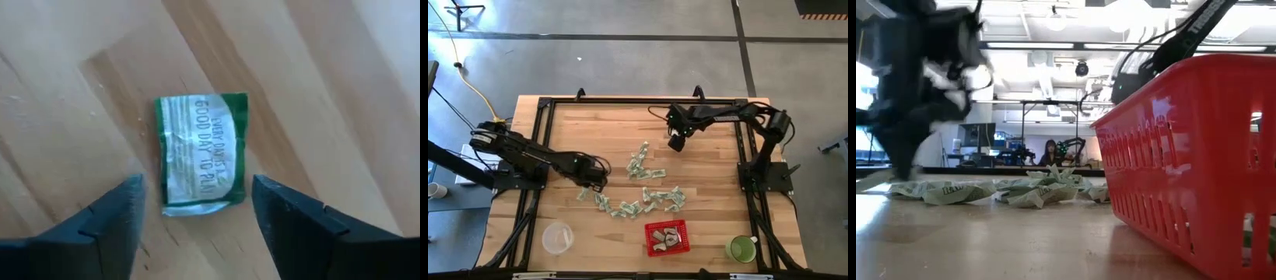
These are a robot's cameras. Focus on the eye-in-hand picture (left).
Camera frame vertical offset sign from the gripper axis for the single flat wrapper at <202, 153> - up
distance from camera to the single flat wrapper at <202, 153> - 4 inches
